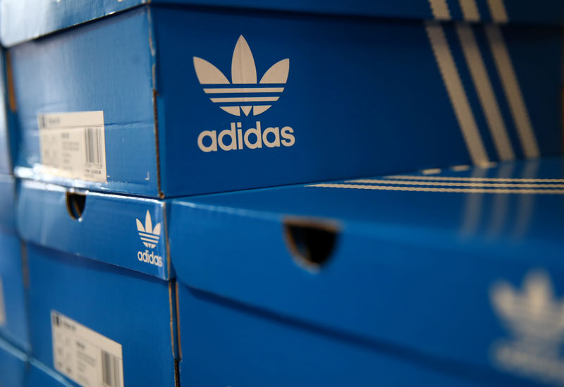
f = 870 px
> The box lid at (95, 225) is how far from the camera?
Approximately 915 mm.
